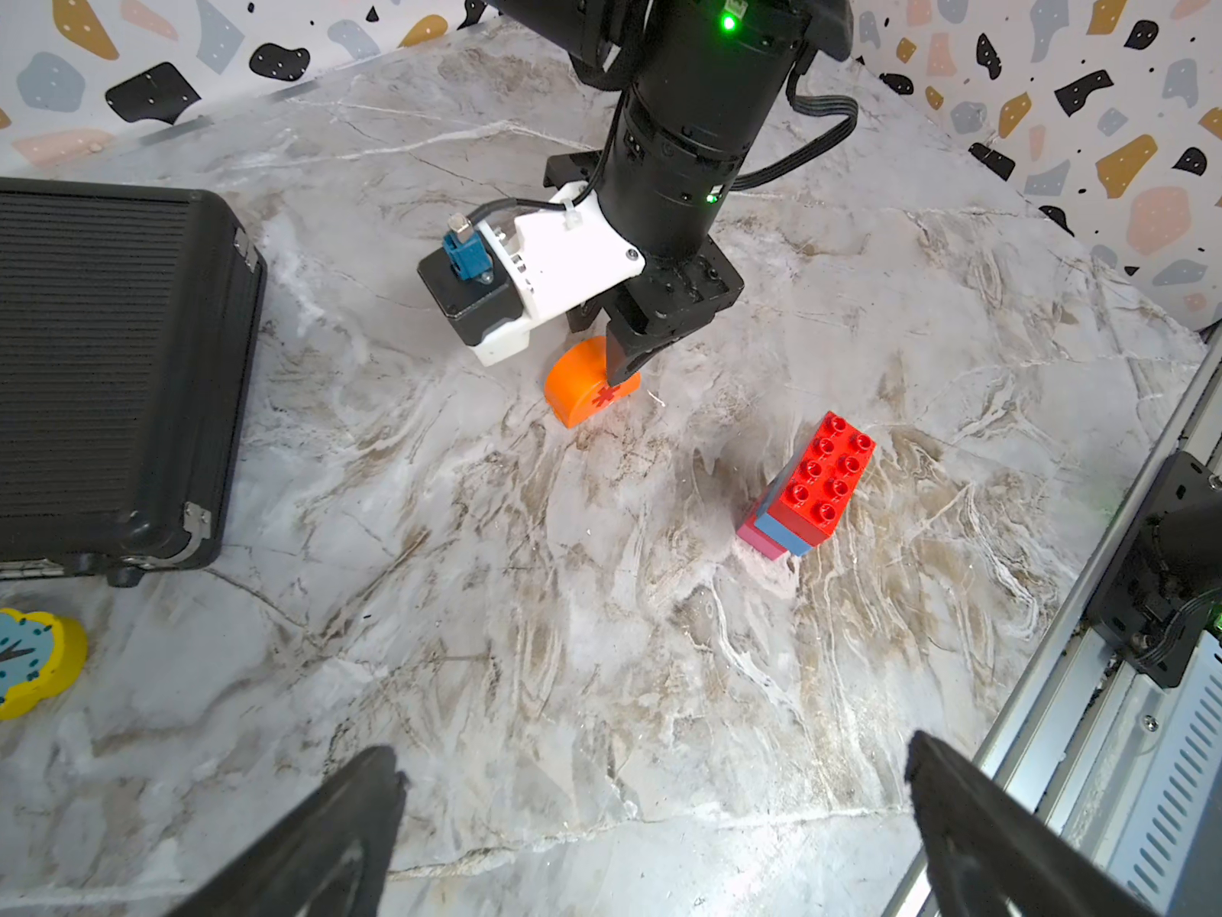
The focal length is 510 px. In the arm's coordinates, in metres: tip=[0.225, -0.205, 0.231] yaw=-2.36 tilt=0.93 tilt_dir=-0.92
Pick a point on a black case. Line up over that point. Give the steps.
Black case: at (95, 288)
Spot straight below the gripper: (586, 750)
Error right in the picture ≈ -0.277 m
Error up in the picture ≈ 0.208 m
Picture right, in the arm's axes = (cos(yaw), sin(yaw)) = (cos(-2.36), sin(-2.36)) = (-0.710, -0.704)
Picture up, in the arm's axes = (-sin(yaw), cos(yaw)) = (0.704, -0.710)
Move = error right * picture right + error up * picture up = -0.277 * (-0.710, -0.704) + 0.208 * (0.704, -0.710) = (0.343, 0.047) m
New position = tip + move = (0.225, -0.205) + (0.343, 0.047) = (0.568, -0.158) m
Distance to move = sqrt(0.343^2 + 0.047^2) = 0.346 m
Lined up already (within 0.02 m)? 0.346 >= 0.02, so no
